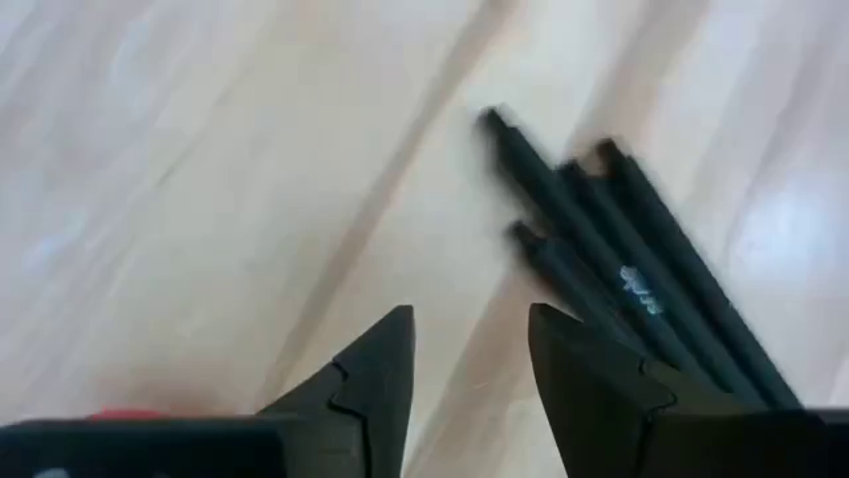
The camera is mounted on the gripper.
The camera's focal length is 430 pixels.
Operator: Is the black pens at 624,287 on the gripper's right or left side? Tell me briefly.
Robot: The lateral correction needed for the black pens at 624,287 is to the right.
